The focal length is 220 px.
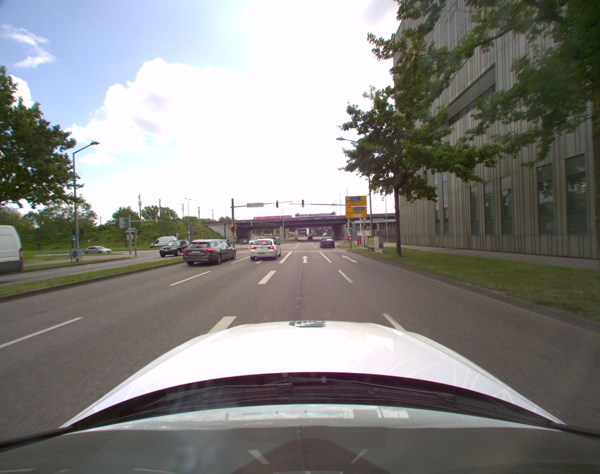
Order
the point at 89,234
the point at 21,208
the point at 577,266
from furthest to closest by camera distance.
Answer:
the point at 89,234 > the point at 21,208 > the point at 577,266

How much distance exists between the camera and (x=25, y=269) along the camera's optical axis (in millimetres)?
10513

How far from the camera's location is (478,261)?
1075 cm

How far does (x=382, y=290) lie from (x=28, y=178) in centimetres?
2282

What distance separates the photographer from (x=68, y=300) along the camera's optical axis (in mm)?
5659

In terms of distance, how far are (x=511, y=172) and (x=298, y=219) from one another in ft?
182

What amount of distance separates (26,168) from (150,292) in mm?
16375

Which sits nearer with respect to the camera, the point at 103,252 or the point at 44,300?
the point at 44,300

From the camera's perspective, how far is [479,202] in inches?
639

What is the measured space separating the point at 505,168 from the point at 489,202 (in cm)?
243

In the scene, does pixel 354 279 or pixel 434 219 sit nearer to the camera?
pixel 354 279

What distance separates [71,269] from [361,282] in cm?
1922

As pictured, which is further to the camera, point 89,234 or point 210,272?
point 89,234

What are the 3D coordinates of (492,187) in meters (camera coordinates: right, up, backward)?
(12.72, 3.22, -15.18)

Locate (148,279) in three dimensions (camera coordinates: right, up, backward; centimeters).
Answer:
(-583, -164, -844)

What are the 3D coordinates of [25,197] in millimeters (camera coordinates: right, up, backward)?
(-20350, 2730, -16364)

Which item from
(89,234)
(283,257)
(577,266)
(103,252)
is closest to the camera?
(577,266)

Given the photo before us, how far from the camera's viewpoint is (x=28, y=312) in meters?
4.75

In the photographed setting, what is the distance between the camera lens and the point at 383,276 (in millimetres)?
8519

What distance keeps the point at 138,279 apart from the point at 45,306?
3361mm

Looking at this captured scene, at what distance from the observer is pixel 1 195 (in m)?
14.1

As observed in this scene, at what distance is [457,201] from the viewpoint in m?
18.6

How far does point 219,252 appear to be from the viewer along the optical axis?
1295 centimetres
